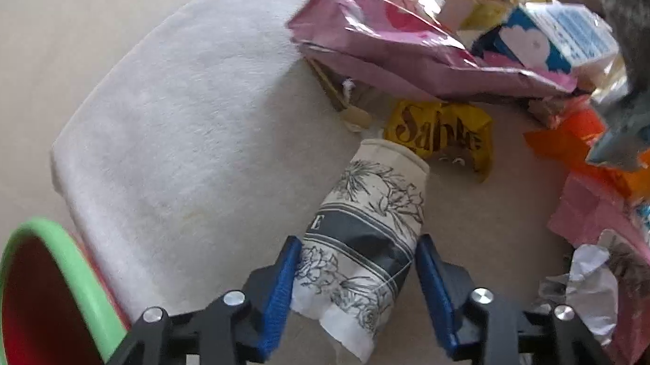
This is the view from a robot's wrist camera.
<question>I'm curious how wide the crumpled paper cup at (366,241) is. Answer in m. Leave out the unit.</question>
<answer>0.044</answer>
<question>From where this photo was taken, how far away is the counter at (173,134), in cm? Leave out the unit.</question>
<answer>16.7</answer>
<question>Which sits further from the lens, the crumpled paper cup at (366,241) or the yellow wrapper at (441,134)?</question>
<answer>yellow wrapper</answer>
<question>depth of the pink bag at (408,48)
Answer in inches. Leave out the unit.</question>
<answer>4.6</answer>
